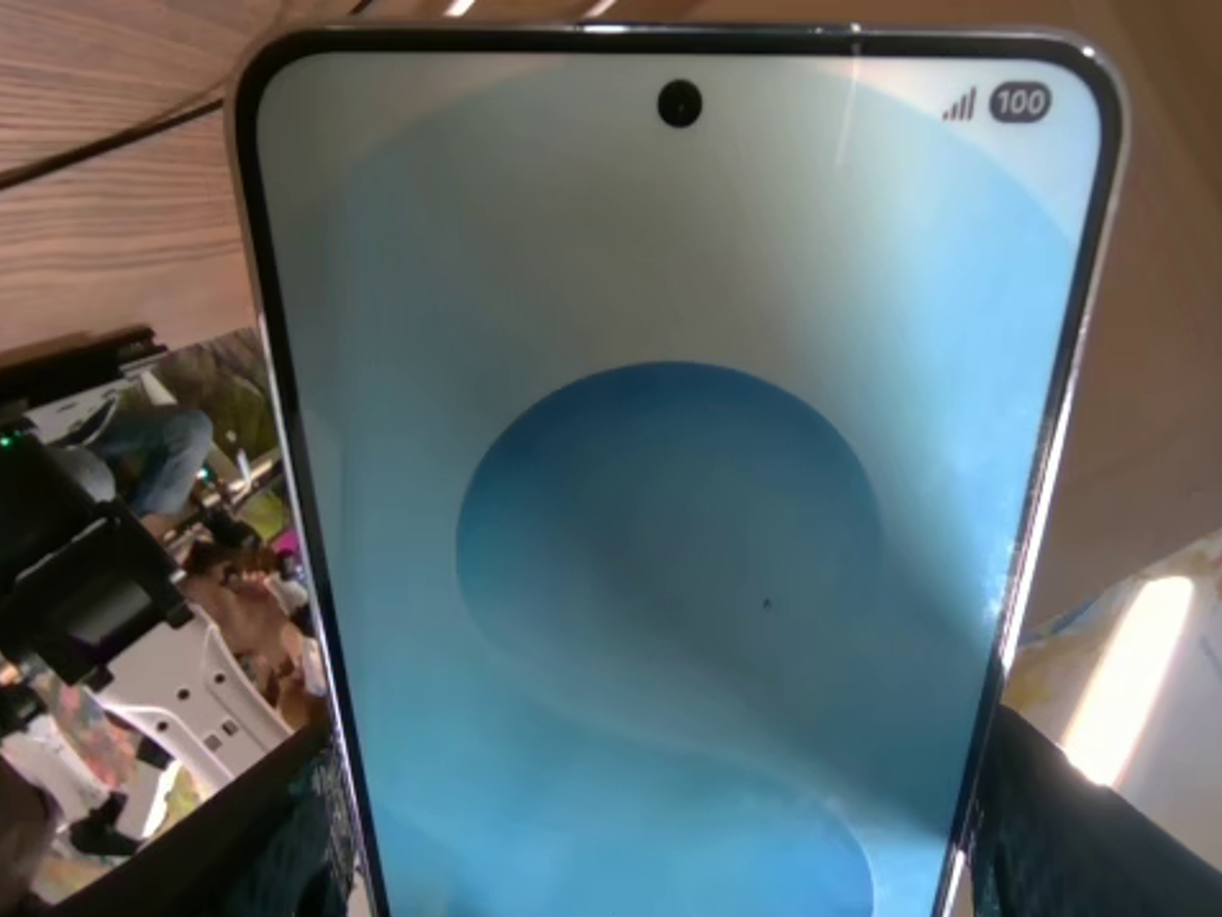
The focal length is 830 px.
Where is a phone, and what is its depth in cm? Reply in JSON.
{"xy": [672, 265], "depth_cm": 7.0}
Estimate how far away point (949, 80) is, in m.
0.064
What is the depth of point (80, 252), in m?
0.382
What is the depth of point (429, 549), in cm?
8.0
